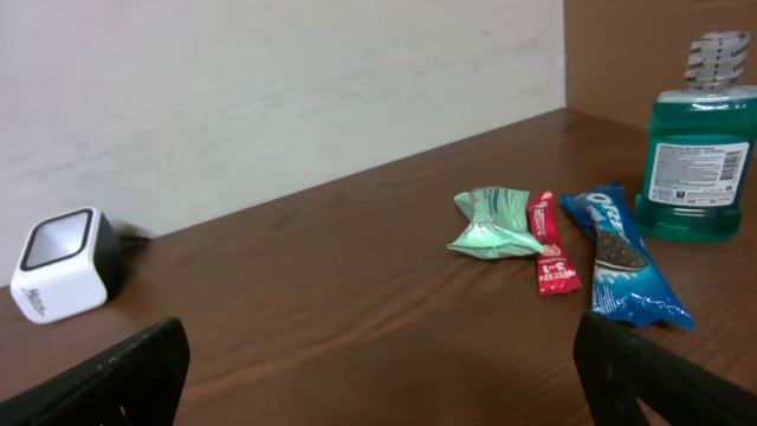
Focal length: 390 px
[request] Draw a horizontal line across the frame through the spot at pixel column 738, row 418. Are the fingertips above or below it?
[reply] Above
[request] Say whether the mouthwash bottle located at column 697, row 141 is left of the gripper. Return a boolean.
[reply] False
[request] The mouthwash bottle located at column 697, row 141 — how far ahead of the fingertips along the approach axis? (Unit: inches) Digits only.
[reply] 9.1
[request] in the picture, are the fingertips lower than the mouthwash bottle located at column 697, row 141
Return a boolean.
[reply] True
